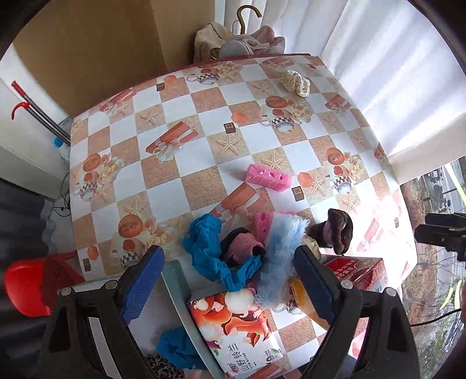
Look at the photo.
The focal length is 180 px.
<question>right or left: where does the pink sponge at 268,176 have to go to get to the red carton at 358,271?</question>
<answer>Right.</answer>
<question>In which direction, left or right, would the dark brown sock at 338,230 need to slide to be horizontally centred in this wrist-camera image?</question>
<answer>Left.</answer>
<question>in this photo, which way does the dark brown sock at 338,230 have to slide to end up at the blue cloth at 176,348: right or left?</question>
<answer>Left.</answer>
